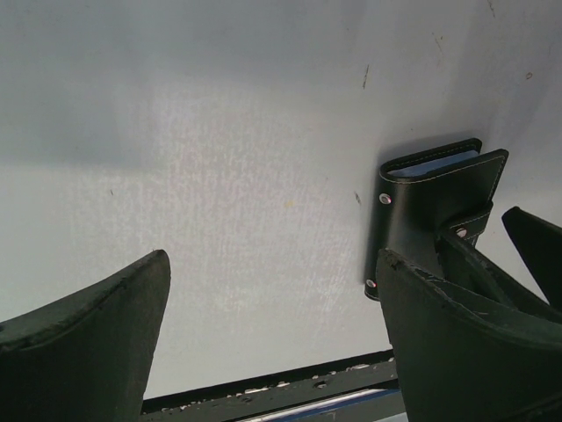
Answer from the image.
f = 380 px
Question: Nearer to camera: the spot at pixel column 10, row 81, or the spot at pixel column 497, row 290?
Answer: the spot at pixel column 10, row 81

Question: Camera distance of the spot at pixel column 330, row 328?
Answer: roughly 29.4 cm

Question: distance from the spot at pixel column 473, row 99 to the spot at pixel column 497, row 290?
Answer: roughly 10.2 cm

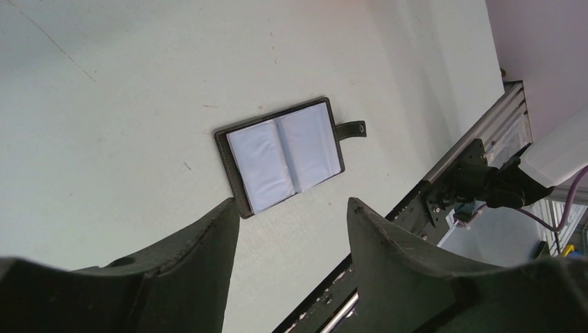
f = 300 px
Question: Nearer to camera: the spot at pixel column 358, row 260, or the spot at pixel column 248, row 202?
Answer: the spot at pixel column 358, row 260

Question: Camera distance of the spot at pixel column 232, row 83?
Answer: roughly 32.5 cm

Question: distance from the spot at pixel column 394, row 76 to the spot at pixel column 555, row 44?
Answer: roughly 39.8 cm

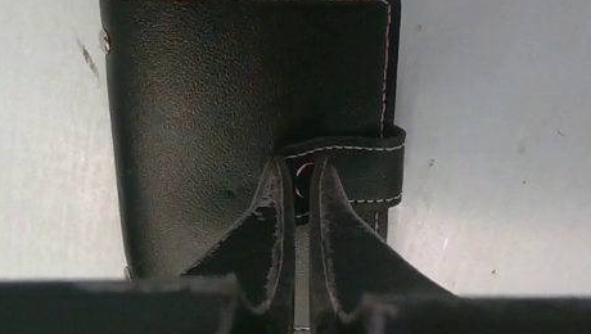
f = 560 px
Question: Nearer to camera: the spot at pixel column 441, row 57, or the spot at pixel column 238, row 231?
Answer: the spot at pixel column 238, row 231

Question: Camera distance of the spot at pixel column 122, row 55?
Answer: roughly 14.8 cm

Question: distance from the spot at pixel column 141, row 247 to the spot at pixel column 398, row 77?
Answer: roughly 9.2 cm

